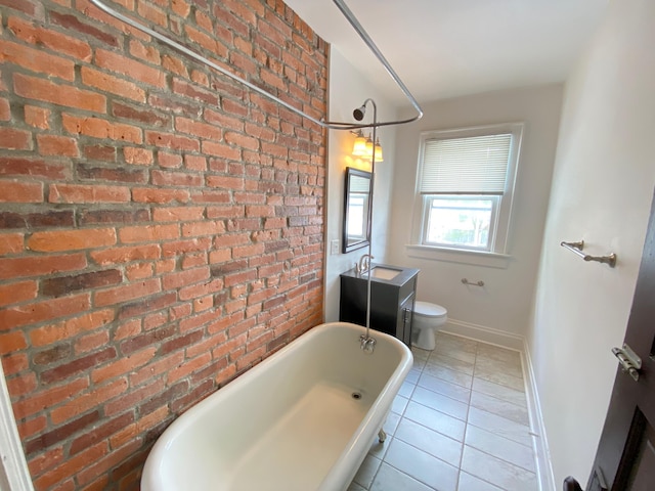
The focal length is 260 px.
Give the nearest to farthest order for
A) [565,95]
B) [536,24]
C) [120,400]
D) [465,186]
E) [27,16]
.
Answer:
1. [27,16]
2. [120,400]
3. [536,24]
4. [565,95]
5. [465,186]

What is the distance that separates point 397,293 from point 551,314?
99 cm

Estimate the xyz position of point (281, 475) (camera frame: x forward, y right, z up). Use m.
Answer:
(1.29, -0.22, -1.13)

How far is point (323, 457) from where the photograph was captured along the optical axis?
139 centimetres

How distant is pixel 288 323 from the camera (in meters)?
1.78

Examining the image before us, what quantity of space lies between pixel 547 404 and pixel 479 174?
2.03 metres

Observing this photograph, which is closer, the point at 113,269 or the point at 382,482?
the point at 113,269

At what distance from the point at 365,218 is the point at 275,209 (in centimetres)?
119

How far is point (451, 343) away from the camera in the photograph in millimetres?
2855

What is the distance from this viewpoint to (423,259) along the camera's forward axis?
3104 millimetres

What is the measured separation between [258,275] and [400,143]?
2407 mm

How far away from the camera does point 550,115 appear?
2.34 metres

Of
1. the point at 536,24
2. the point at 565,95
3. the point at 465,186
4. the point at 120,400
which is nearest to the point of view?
the point at 120,400

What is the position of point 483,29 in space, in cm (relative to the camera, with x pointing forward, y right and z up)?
(162, 96, 134)

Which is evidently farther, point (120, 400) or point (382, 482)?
point (382, 482)

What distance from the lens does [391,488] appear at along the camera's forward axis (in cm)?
139

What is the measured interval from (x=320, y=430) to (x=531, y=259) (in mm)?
2452

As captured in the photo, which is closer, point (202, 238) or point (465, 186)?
point (202, 238)

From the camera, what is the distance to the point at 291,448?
4.70ft

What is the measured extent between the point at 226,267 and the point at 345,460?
948mm

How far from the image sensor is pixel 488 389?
2172mm

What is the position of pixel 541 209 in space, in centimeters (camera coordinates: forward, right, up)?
(245, 200, 34)

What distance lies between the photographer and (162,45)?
3.19 feet
